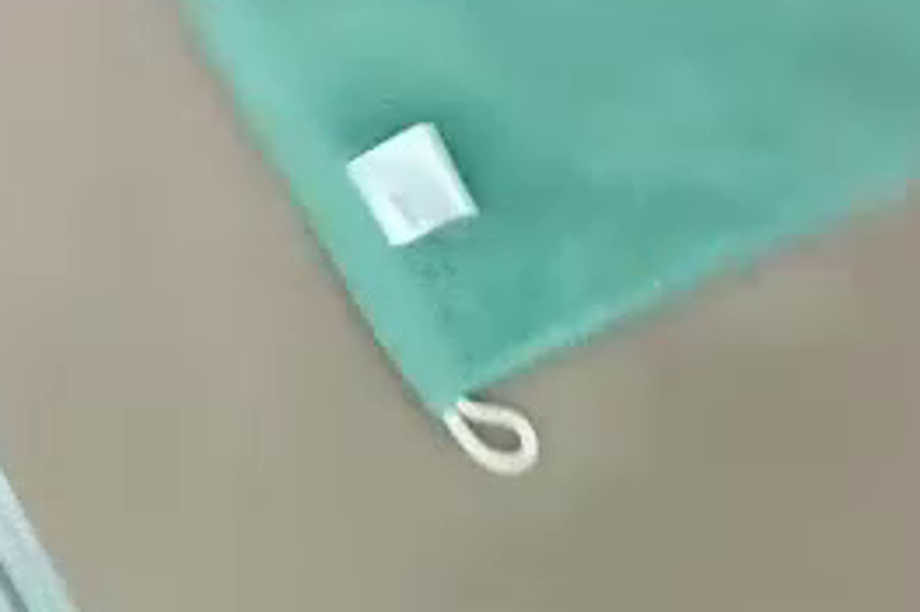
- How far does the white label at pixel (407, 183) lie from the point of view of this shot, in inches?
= 15.4
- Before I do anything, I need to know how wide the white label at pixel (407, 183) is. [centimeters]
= 3.0
